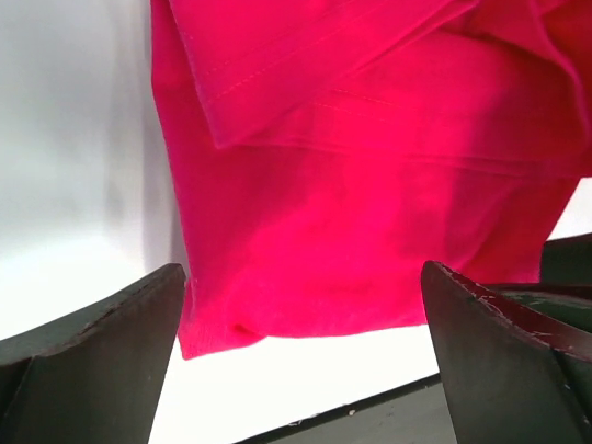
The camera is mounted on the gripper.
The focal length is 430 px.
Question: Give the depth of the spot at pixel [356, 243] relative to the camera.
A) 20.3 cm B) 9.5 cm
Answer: A)

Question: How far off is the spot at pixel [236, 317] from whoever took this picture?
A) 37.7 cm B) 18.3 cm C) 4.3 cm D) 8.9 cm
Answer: B)

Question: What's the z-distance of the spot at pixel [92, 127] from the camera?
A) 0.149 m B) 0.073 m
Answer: A)

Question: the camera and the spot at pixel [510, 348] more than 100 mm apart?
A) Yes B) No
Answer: B)

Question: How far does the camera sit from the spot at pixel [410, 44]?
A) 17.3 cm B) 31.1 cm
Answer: A)

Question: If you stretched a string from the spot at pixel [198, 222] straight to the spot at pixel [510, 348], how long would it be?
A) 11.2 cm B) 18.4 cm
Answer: A)

